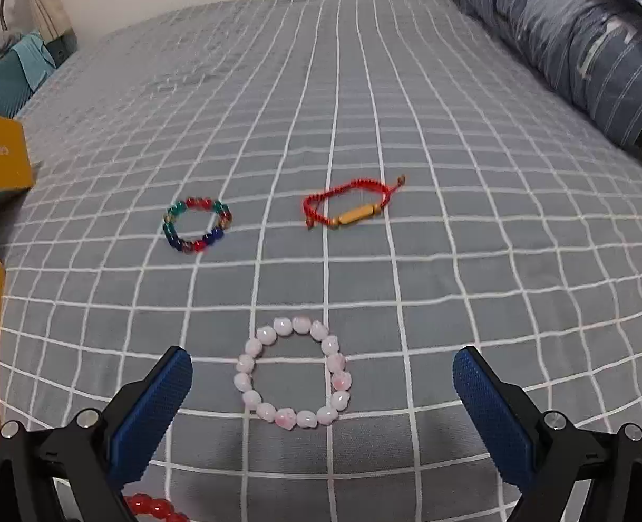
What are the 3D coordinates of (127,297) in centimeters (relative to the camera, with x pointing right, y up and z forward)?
(-15.2, -2.9, 22.2)

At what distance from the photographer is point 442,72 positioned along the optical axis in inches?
18.49

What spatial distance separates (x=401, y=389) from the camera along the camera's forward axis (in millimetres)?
178

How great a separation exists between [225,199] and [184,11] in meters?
0.990

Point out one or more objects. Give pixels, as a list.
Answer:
- multicoloured bead bracelet [197, 225]
- folded blue quilt [597, 44]
- pale pink bead bracelet [294, 371]
- red cord bracelet [349, 205]

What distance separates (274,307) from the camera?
213 millimetres

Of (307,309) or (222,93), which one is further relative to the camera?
(222,93)

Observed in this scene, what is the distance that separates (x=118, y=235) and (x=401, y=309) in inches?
10.10

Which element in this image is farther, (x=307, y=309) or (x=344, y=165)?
(x=344, y=165)

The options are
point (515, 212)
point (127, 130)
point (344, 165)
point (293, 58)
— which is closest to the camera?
point (515, 212)

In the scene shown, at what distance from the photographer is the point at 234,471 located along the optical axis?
0.151m

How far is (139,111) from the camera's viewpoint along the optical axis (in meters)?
0.451

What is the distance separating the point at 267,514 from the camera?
13.5cm

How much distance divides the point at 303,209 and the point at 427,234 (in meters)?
0.102

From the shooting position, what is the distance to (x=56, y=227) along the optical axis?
281 mm

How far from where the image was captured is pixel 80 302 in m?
0.221

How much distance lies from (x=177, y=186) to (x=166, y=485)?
26.7 cm

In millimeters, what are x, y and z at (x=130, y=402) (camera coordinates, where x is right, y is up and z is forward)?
(-51, -38, 71)
